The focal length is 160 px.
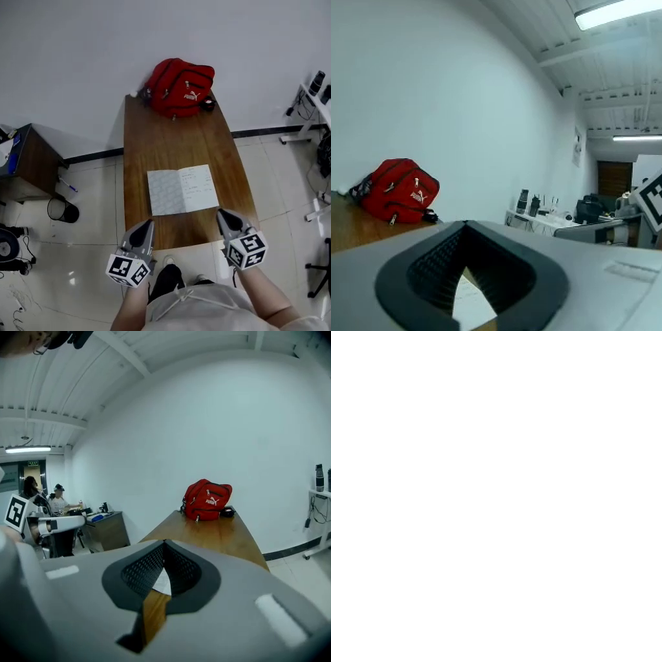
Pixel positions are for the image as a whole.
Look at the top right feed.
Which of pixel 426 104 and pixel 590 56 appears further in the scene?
pixel 590 56

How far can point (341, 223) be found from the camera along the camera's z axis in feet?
1.23

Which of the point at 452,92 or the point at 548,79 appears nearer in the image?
the point at 452,92

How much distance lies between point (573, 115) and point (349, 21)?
9.903 ft

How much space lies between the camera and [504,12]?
1.38m

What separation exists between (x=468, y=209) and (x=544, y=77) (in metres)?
2.10

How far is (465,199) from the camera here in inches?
49.38

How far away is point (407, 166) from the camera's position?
71.9cm

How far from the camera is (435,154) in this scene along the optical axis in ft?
3.29

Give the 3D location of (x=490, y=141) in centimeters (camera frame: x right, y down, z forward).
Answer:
(-4.7, -20.7, 139.1)

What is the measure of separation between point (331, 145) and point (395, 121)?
389 millimetres

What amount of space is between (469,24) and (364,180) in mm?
1490

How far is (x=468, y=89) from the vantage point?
1150 mm

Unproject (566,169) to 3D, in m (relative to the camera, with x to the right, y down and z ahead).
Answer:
(1.083, 0.068, 2.470)

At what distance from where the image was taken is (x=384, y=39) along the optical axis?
62.2 cm

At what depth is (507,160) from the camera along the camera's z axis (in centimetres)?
160.5

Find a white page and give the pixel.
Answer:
(474,303)

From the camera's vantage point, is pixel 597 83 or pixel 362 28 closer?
pixel 362 28
